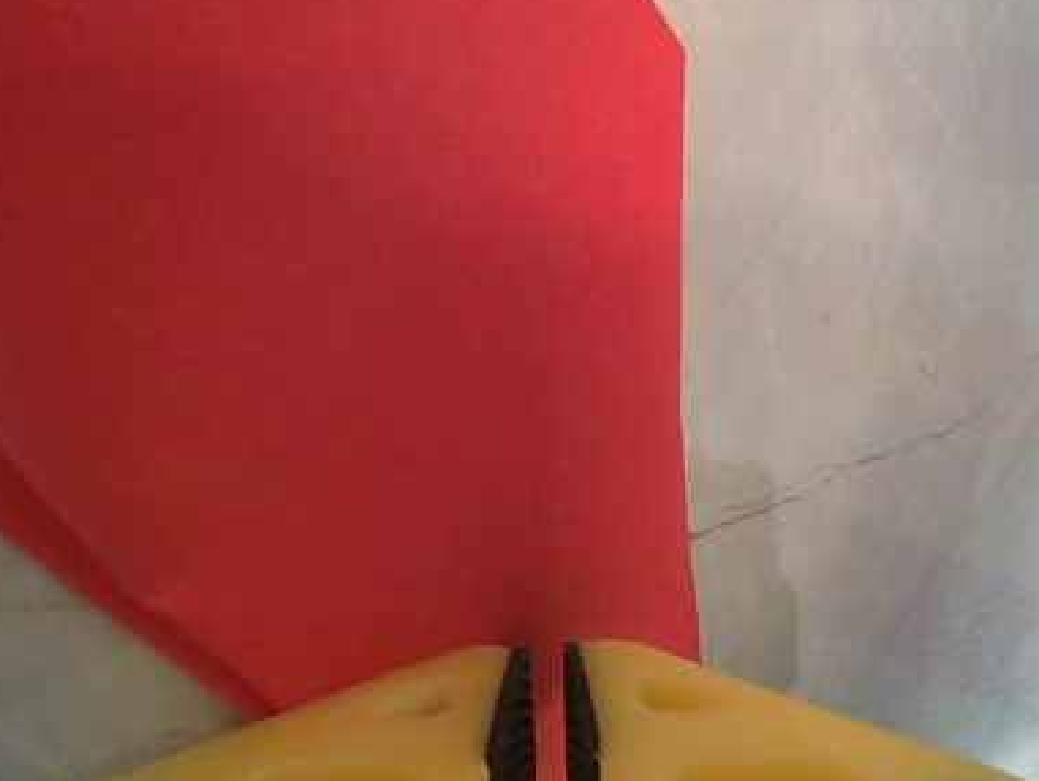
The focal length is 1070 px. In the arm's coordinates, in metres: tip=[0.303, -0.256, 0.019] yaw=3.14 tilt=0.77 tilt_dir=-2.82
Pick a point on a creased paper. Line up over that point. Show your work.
Creased paper: at (224, 123)
Where the gripper would land: (529, 686)
Offset right in the picture ≈ -0.025 m
Offset up in the picture ≈ 0.051 m
Picture right, in the arm's axes = (cos(yaw), sin(yaw)) = (cos(3.14), sin(3.14)) = (-1.000, 0.002)
Picture up, in the arm's axes = (-sin(yaw), cos(yaw)) = (-0.002, -1.000)
Move = offset right * picture right + offset up * picture up = -0.025 * (-1.000, 0.002) + 0.051 * (-0.002, -1.000) = (0.025, -0.051) m
Target = tip + move = (0.303, -0.256) + (0.025, -0.051) = (0.328, -0.307) m
Length of the move = sqrt(0.025^2 + (-0.051)^2) = 0.057 m
Lined up before the move (within 0.02 m)? 0.057 >= 0.02, so no
